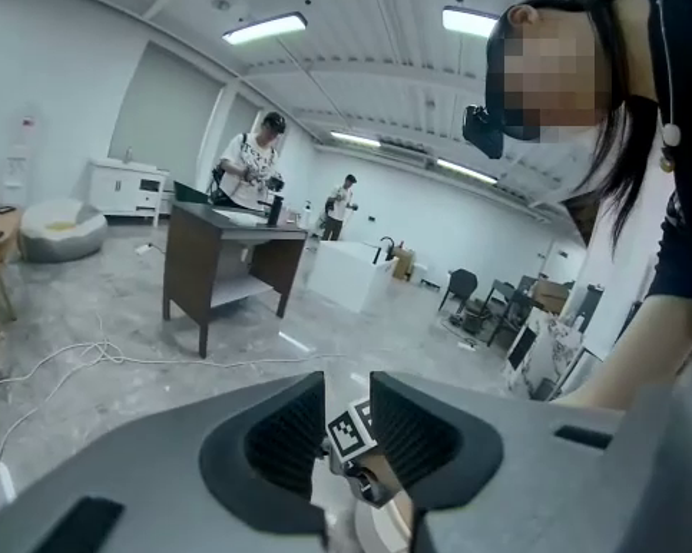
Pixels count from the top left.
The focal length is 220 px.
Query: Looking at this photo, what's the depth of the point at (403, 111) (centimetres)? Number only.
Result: 279.4
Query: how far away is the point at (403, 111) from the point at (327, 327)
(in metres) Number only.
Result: 3.328
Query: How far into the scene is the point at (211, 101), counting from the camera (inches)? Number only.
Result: 99.2
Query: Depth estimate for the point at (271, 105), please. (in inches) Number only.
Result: 133.8
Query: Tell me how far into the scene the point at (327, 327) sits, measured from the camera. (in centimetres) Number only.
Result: 177.2
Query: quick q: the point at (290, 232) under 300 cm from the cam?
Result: Yes.
